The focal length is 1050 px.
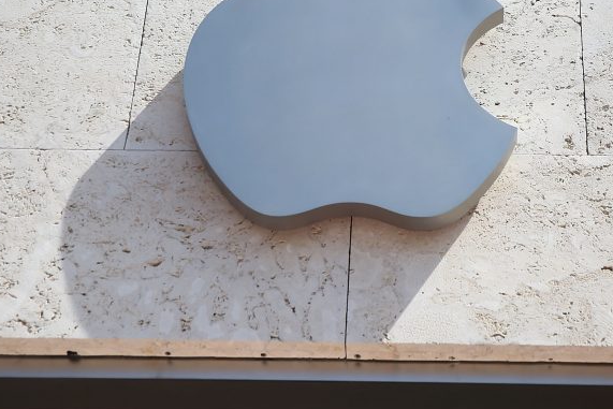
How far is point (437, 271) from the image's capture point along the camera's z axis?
4023 millimetres

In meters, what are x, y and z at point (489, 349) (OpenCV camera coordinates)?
(0.67, 0.53, 3.87)

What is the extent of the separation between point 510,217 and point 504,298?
356 millimetres

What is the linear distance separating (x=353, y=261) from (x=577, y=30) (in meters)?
1.48

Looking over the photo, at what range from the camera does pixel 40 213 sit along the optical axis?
4.34 m

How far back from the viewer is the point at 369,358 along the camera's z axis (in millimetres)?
3930

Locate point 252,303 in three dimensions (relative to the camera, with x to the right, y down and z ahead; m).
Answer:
(-0.20, 0.37, 4.03)

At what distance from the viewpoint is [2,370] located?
4093mm

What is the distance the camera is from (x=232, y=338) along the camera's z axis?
397 centimetres

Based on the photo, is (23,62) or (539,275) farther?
(23,62)

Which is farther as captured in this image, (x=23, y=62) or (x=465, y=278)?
(x=23, y=62)

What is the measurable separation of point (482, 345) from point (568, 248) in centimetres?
53

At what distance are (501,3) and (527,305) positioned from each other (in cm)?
144

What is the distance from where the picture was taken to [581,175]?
4.21 metres

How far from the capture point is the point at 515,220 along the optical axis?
4.12m

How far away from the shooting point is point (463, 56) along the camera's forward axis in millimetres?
4285

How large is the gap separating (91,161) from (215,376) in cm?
109

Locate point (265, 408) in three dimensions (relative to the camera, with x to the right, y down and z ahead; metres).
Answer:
(-0.15, 0.78, 4.08)

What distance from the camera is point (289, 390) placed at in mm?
3995

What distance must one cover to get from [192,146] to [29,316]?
933mm
